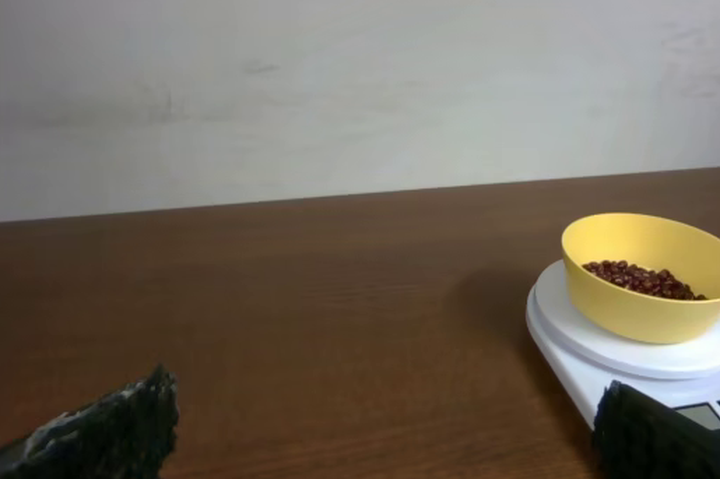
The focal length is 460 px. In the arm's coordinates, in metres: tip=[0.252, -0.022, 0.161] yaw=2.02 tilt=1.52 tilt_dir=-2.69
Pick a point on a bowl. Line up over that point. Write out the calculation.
Bowl: pixel (654, 242)
Spot straight below the gripper: below the image
Offset right in the image ~ 0.208 m
Offset up in the image ~ 0.255 m
Image right, in the arm's axes = (cos(yaw), sin(yaw)) = (cos(2.02), sin(2.02)) = (-0.434, 0.901)
Image up, in the arm's axes = (-sin(yaw), cos(yaw)) = (-0.901, -0.434)
Move = offset right * image right + offset up * image up = 0.208 * (-0.434, 0.901) + 0.255 * (-0.901, -0.434) = (-0.320, 0.077) m
Goal = tip + move = (0.252, -0.022) + (-0.320, 0.077) = (-0.068, 0.055) m
Length of the move = sqrt((-0.320)**2 + 0.077**2) = 0.329 m
Already lined up (within 0.02 m)? 0.329 >= 0.02, so no
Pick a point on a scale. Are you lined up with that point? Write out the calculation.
Scale: pixel (715, 376)
Spot straight below the gripper: below the image
Offset right in the image ~ 0.208 m
Offset up in the image ~ 0.152 m
Image right, in the arm's axes = (cos(yaw), sin(yaw)) = (cos(2.02), sin(2.02)) = (-0.434, 0.901)
Image up, in the arm's axes = (-sin(yaw), cos(yaw)) = (-0.901, -0.434)
Move = offset right * image right + offset up * image up = 0.208 * (-0.434, 0.901) + 0.152 * (-0.901, -0.434) = (-0.227, 0.121) m
Goal = tip + move = (0.252, -0.022) + (-0.227, 0.121) = (0.025, 0.099) m
Length of the move = sqrt((-0.227)**2 + 0.121**2) = 0.257 m
Lined up (within 0.02 m)? 0.257 >= 0.02, so no
